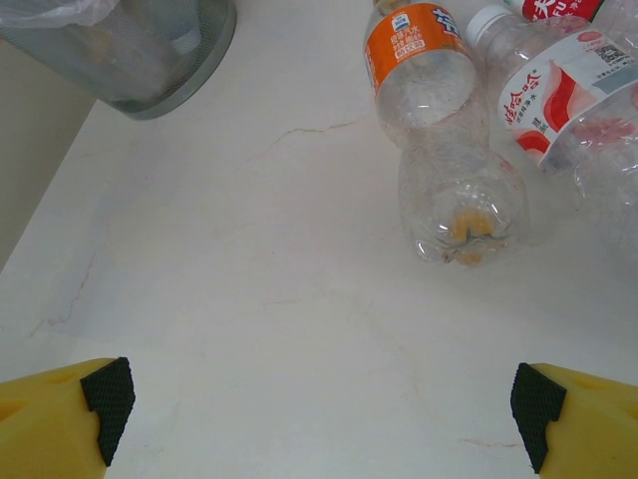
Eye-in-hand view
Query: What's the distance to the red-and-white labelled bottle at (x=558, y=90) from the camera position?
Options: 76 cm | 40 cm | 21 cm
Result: 21 cm
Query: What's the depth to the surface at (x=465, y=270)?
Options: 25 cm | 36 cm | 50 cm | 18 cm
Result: 25 cm
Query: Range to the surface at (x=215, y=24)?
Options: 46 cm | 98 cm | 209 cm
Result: 46 cm
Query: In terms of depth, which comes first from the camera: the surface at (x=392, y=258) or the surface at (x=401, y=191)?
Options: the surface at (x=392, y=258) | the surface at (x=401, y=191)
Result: the surface at (x=401, y=191)
